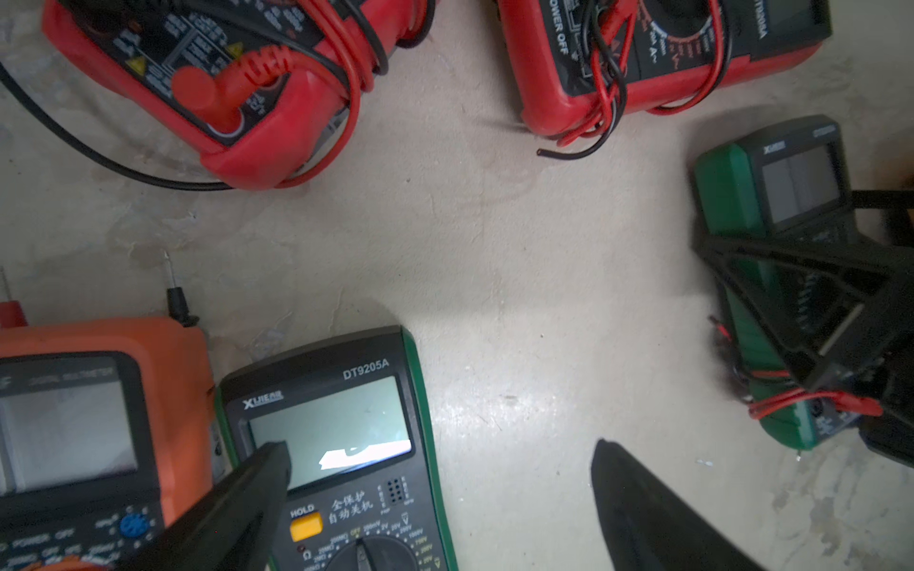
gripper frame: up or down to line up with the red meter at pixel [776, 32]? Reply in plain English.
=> In the gripper frame, the vertical direction toward the red meter at pixel [776, 32] is up.
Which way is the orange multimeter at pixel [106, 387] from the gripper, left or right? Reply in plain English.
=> To grasp the orange multimeter at pixel [106, 387], the jaws have to slide left.
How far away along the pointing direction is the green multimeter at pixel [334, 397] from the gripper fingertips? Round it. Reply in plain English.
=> Along the gripper's pointing direction, the green multimeter at pixel [334, 397] lies ahead of the fingertips by 4 centimeters.
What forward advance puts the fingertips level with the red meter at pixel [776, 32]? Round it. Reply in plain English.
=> The approach depth from the fingertips to the red meter at pixel [776, 32] is about 13 centimeters.
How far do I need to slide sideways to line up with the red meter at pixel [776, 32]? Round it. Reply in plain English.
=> The side-to-side move that centers the gripper on the red meter at pixel [776, 32] is 17 centimeters to the right.
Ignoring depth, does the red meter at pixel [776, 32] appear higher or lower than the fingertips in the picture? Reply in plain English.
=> The red meter at pixel [776, 32] is higher in the picture.
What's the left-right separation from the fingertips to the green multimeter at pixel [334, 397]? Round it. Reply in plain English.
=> Seen from the wrist camera, the green multimeter at pixel [334, 397] is offset from the fingertips by 5 centimeters to the left.
